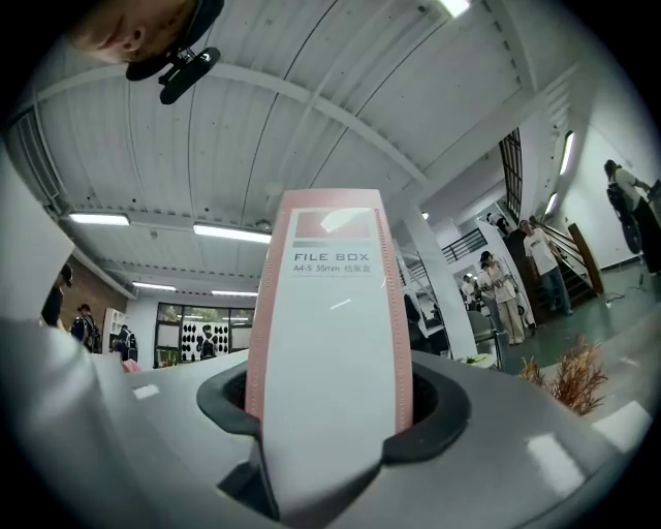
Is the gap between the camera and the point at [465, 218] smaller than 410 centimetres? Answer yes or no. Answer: no
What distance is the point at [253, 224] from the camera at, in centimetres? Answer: ~225.6 centimetres
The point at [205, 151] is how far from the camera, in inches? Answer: ~44.7 inches
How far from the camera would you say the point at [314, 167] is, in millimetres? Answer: ~1616 millimetres
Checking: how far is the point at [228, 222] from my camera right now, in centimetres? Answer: ~210.3 centimetres
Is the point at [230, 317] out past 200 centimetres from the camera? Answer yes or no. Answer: yes
